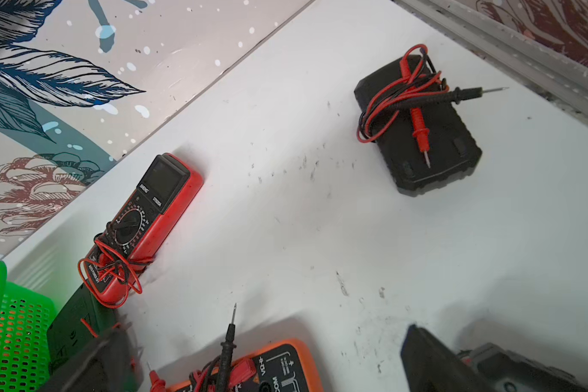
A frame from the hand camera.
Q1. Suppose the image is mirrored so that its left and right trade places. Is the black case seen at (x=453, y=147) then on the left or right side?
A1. Left

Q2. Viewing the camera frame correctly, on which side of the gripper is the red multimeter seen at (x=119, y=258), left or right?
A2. Left

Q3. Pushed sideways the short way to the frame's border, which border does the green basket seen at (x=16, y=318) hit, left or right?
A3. Left

